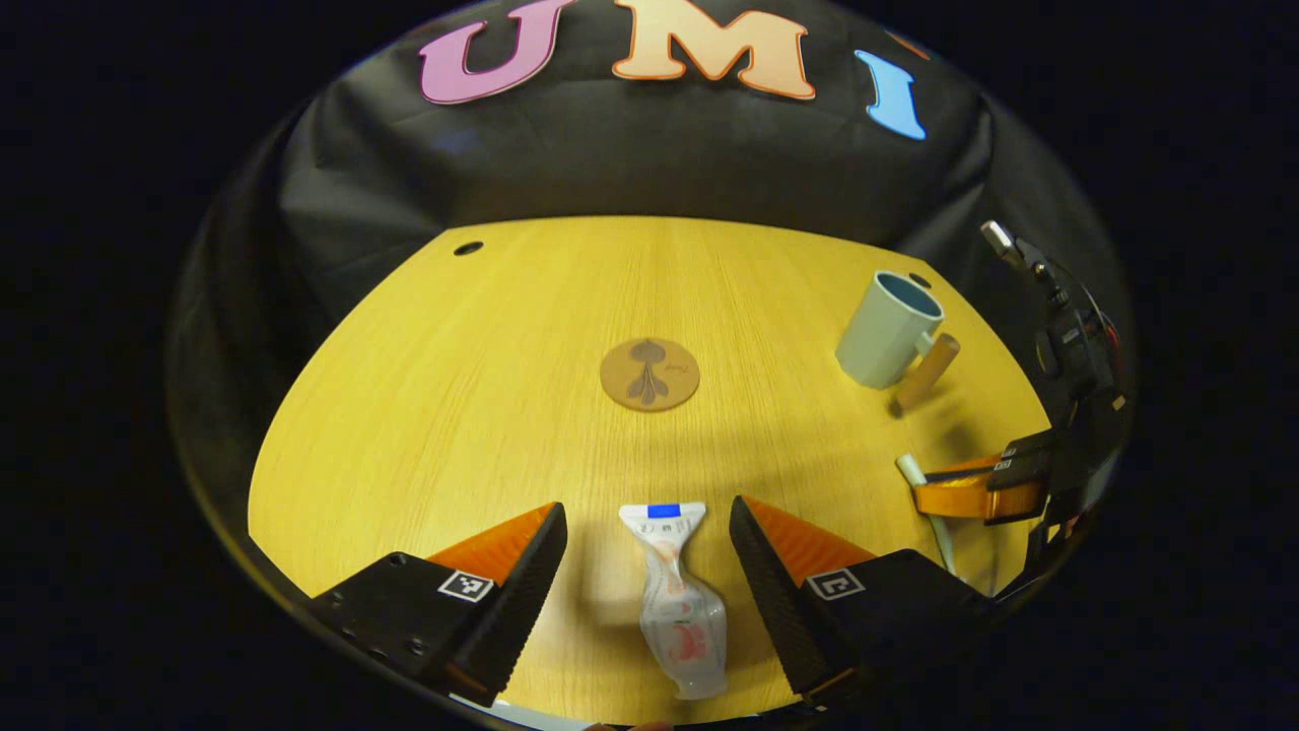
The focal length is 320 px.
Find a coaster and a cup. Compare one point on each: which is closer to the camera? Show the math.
Coaster: pixel (646, 369), depth: about 27.1 cm
Cup: pixel (899, 316), depth: about 19.4 cm
Comparison: 19.4 < 27.1
Closer to the camera: cup
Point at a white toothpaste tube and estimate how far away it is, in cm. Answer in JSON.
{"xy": [683, 612], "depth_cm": 12.4}
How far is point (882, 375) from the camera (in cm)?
23.9
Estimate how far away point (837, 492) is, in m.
0.188
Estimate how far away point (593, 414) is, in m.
0.239
